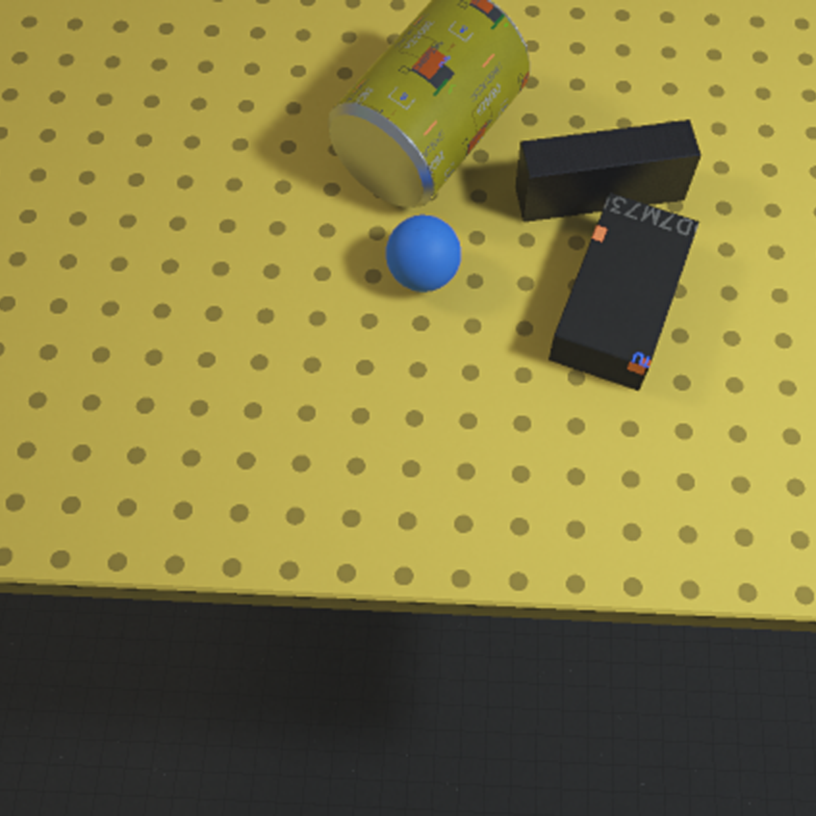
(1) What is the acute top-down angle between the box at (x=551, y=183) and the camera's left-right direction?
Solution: 9°
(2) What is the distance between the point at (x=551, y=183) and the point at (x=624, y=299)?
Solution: 82 mm
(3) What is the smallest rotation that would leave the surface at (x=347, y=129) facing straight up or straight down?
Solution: 90°
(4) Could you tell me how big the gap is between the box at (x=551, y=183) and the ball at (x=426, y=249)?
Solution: 48 mm
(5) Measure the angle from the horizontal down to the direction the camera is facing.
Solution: 66°
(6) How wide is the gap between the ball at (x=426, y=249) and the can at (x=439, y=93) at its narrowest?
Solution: 12 mm
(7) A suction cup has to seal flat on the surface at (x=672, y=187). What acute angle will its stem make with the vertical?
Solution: 90°
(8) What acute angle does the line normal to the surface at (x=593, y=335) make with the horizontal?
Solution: 89°
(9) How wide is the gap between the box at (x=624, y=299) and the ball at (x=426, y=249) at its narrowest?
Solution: 65 mm
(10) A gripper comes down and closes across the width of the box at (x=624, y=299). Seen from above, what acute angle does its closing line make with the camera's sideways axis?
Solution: 26°
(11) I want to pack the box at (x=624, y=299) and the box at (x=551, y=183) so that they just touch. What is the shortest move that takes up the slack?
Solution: 7 mm
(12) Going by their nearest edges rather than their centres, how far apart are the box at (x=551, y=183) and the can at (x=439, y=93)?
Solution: 25 mm
